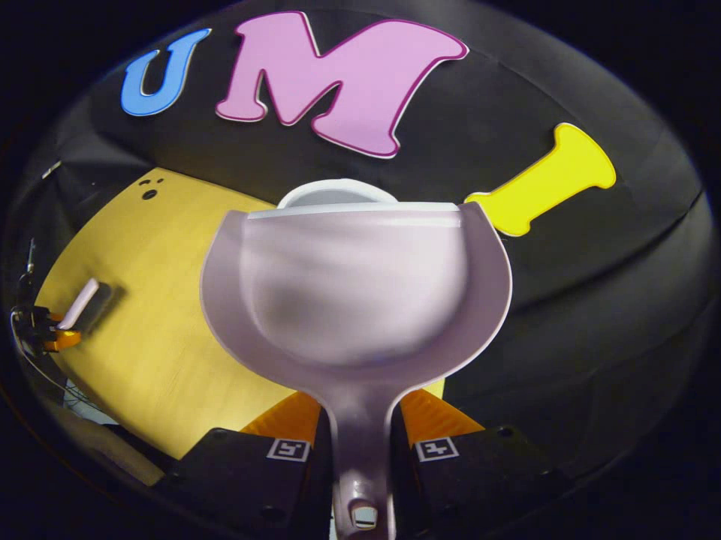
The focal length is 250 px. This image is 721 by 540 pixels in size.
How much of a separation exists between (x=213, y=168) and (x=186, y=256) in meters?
0.26

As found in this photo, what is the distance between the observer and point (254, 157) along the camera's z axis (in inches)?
16.17

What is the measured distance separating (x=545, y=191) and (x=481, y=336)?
1.179 feet

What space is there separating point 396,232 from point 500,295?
0.295 feet

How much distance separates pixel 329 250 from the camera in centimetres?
17.5

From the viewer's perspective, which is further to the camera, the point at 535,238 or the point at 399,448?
the point at 535,238

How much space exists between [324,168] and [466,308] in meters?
0.38

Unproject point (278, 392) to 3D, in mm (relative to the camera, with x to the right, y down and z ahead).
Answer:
(-132, 221, 320)

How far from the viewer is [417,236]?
175 mm

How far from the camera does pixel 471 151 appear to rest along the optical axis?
11.81 inches

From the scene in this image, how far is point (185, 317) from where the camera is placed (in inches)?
12.98

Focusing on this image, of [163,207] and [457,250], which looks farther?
[163,207]

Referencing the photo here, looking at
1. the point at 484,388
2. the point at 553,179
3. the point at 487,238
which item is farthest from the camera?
the point at 484,388

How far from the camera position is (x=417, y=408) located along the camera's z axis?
0.10 m

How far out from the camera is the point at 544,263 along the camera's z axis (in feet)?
1.46

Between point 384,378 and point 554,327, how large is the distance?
623 mm

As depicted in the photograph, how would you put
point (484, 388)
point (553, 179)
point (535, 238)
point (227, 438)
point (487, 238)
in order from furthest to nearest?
point (484, 388) > point (535, 238) > point (553, 179) > point (487, 238) > point (227, 438)

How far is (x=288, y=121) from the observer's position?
31.8 centimetres

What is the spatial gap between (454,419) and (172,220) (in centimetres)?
62.6

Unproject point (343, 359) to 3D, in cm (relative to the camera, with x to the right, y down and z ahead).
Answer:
(-1.1, 6.8, 14.9)

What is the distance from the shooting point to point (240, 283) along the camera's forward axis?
165 millimetres

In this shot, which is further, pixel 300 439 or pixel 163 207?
pixel 163 207

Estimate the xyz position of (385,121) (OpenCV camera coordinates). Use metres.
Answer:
(0.037, -0.247, 0.288)
